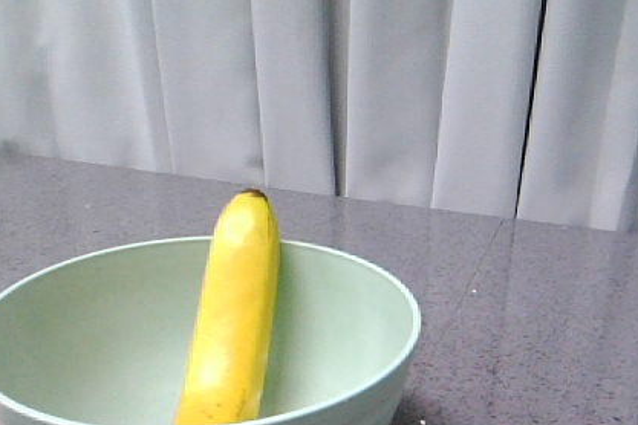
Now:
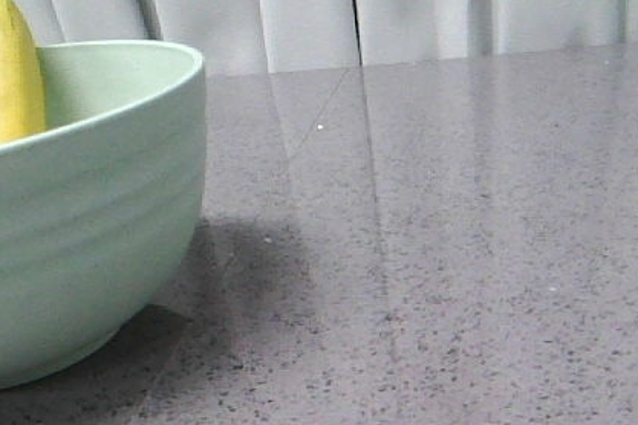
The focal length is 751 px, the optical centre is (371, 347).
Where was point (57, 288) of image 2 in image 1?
out of view
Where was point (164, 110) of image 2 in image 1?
[391, 380]
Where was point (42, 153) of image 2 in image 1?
[308, 422]
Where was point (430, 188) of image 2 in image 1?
[568, 396]
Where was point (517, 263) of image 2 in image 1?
out of view
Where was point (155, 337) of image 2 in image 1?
out of view
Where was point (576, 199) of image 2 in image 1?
out of view
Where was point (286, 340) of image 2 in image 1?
out of view
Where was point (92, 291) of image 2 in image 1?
out of view
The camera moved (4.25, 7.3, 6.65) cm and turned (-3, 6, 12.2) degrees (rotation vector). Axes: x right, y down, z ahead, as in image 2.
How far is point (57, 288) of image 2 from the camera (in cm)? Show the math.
In image 1: out of view, so can't triangulate
Estimated depth ≈ 23.2 cm
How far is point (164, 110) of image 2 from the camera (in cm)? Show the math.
In image 1: (391, 380)
Lens distortion: small
With the camera's turn undone = (391, 380) rotated by (3, -6, -12.2) degrees = (315, 344)
Parallax in y = 344 - 110 = 234 px
Pixels from centre = 344 - 347 = -3 px
Depth = (focal length × move down - pixels from centre × move ahead) / parallax = (751 × 7.3 - (-3) × 6.65) / 234 = (5482.3 - (-19.95)) / 234 = 5502.25 / 234 = 23.5 cm
